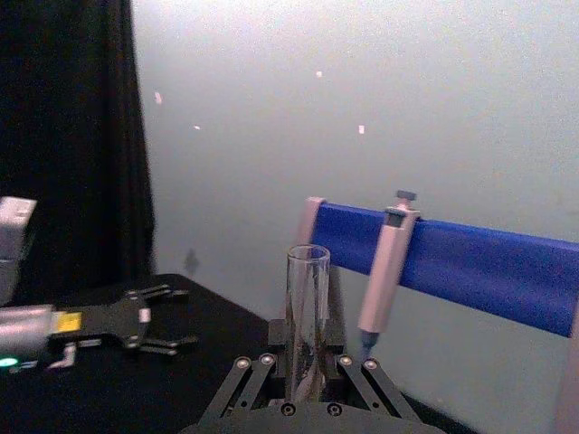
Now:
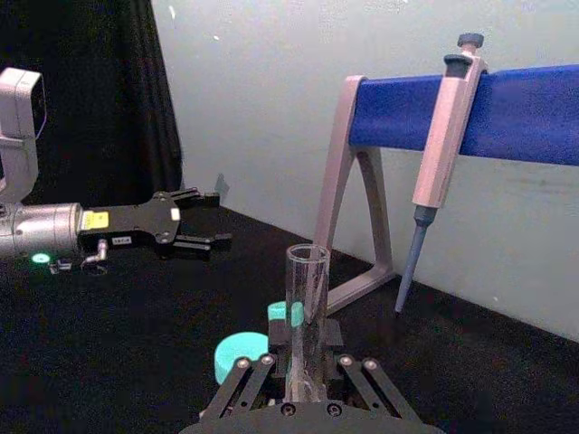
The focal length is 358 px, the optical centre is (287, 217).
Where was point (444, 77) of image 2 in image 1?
[385, 224]
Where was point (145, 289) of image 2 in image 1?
[106, 379]
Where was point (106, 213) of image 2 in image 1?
[77, 315]
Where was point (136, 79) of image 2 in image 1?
[117, 152]
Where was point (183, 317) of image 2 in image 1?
[143, 414]
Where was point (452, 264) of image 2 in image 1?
[402, 363]
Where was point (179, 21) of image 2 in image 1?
[164, 107]
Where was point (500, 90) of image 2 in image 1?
[431, 237]
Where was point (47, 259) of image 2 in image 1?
[14, 362]
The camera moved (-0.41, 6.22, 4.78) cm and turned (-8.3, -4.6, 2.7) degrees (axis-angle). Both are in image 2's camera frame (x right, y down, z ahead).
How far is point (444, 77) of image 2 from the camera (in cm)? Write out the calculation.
Same point in image 1: (385, 224)
Lens distortion: small
With the camera's turn undone = (385, 224) rotated by (8.3, 4.6, -2.7) degrees = (417, 166)
Parallax in y = 166 - 77 = 89 px
Pixels from centre = 166 - 217 = -51 px
Depth = (focal length · move down - pixels from centre · move ahead) / parallax = (358 · 6.22 - (-51) · 4.78) / 89 = (2226.76 - (-243.78)) / 89 = 2470.54 / 89 = 27.8 cm
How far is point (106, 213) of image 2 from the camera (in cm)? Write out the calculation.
Same point in image 1: (77, 315)
Lens distortion: small
With the camera's turn undone = (77, 315) rotated by (8.3, 4.6, -2.7) degrees = (123, 267)
Parallax in y = 267 - 213 = 54 px
Pixels from centre = 267 - 217 = 50 px
Depth = (focal length · move down - pixels from centre · move ahead) / parallax = (358 · 6.22 - 50 · 4.78) / 54 = (2226.76 - 239) / 54 = 1987.76 / 54 = 36.8 cm
